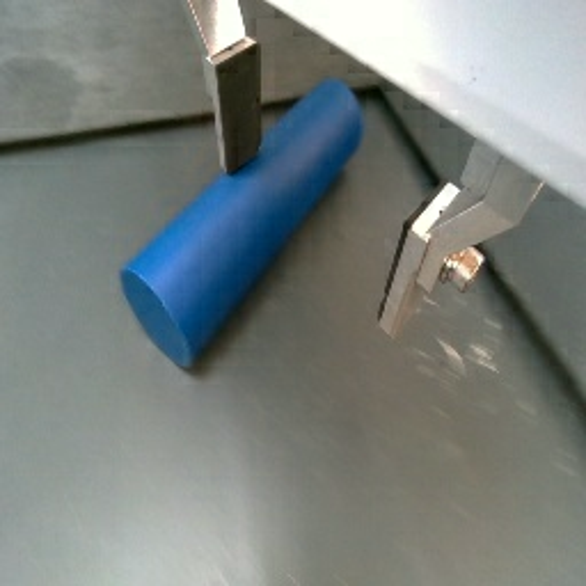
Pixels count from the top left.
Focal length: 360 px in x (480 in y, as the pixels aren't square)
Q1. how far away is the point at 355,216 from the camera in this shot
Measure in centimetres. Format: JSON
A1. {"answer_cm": 21.7}

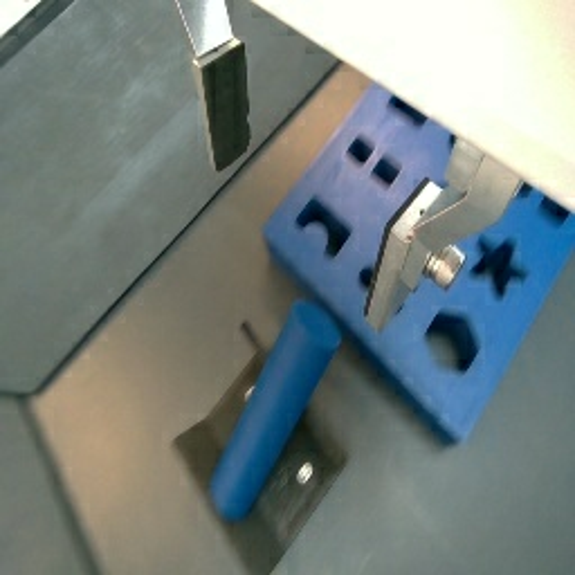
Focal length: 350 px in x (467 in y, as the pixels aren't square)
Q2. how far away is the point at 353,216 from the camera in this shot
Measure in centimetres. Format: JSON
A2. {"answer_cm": 34.6}

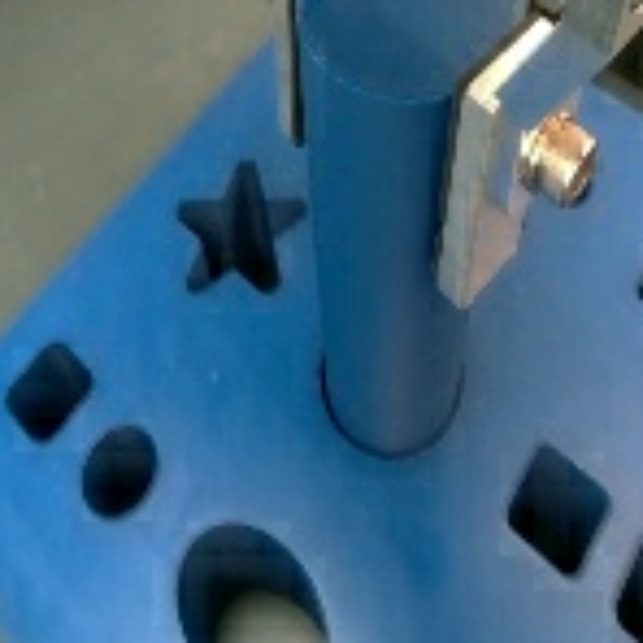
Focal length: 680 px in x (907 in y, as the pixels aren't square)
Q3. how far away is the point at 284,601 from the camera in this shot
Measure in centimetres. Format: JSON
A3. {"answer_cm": 23.1}

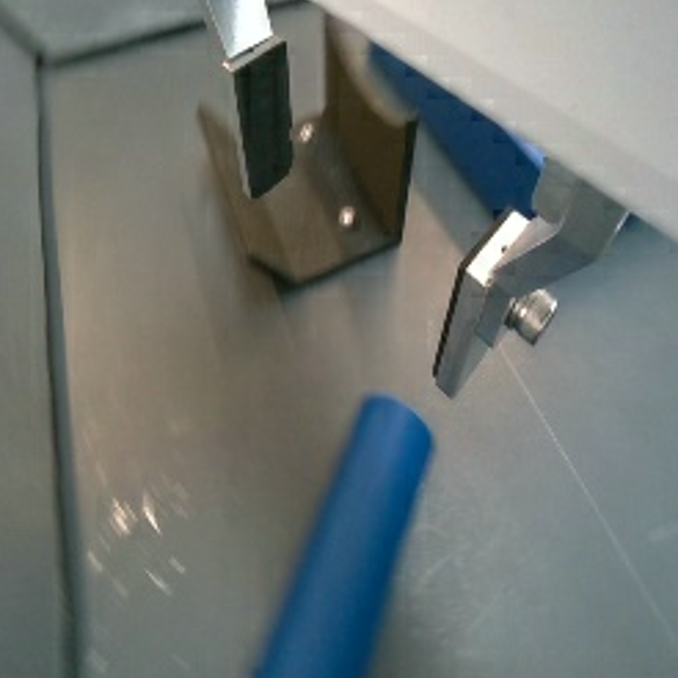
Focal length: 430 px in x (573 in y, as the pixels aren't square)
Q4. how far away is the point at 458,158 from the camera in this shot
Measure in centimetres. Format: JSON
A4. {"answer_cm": 32.6}

